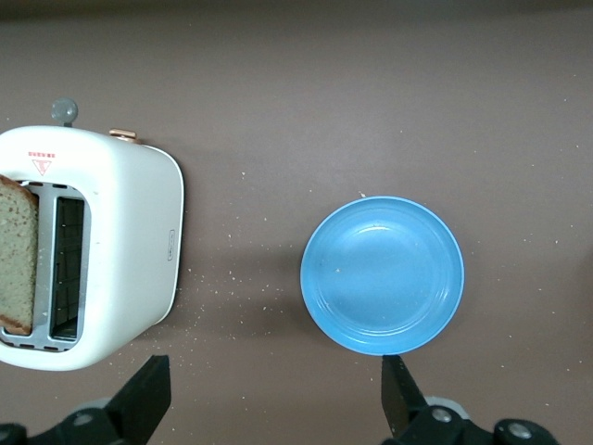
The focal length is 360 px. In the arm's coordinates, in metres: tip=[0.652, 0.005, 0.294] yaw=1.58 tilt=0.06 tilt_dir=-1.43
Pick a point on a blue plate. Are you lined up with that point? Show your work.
Blue plate: pixel (382, 268)
Where the gripper would land: (304, 255)
Error right in the picture ~ 0.097 m
Error up in the picture ~ -0.021 m
Picture right, in the arm's axes = (cos(yaw), sin(yaw)) = (cos(1.58), sin(1.58)) = (-0.009, 1.000)
Picture up, in the arm's axes = (-sin(yaw), cos(yaw)) = (-1.000, -0.009)
Move = error right * picture right + error up * picture up = 0.097 * (-0.009, 1.000) + (-0.021) * (-1.000, -0.009) = (0.020, 0.097) m
Goal = tip + move = (0.652, 0.005) + (0.020, 0.097) = (0.672, 0.102) m
Distance to move = sqrt(0.020**2 + 0.097**2) = 0.099 m
Lined up (within 0.02 m)? 0.099 >= 0.02, so no
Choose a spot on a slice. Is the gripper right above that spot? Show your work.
Slice: pixel (19, 204)
Where the gripper would land: (304, 255)
Error right in the picture ~ -0.234 m
Error up in the picture ~ 0.072 m
Picture right, in the arm's axes = (cos(yaw), sin(yaw)) = (cos(1.58), sin(1.58)) = (-0.009, 1.000)
Picture up, in the arm's axes = (-sin(yaw), cos(yaw)) = (-1.000, -0.009)
Move = error right * picture right + error up * picture up = -0.234 * (-0.009, 1.000) + 0.072 * (-1.000, -0.009) = (-0.070, -0.235) m
Goal = tip + move = (0.652, 0.005) + (-0.070, -0.235) = (0.582, -0.230) m
Distance to move = sqrt((-0.070)**2 + (-0.235)**2) = 0.245 m
Lined up (within 0.02 m)? 0.245 >= 0.02, so no
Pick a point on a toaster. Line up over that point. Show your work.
Toaster: pixel (107, 190)
Where the gripper would land: (304, 255)
Error right in the picture ~ -0.163 m
Error up in the picture ~ 0.083 m
Picture right, in the arm's axes = (cos(yaw), sin(yaw)) = (cos(1.58), sin(1.58)) = (-0.009, 1.000)
Picture up, in the arm's axes = (-sin(yaw), cos(yaw)) = (-1.000, -0.009)
Move = error right * picture right + error up * picture up = -0.163 * (-0.009, 1.000) + 0.083 * (-1.000, -0.009) = (-0.082, -0.164) m
Goal = tip + move = (0.652, 0.005) + (-0.082, -0.164) = (0.570, -0.159) m
Distance to move = sqrt((-0.082)**2 + (-0.164)**2) = 0.183 m
Lined up already (within 0.02 m)? 0.183 >= 0.02, so no
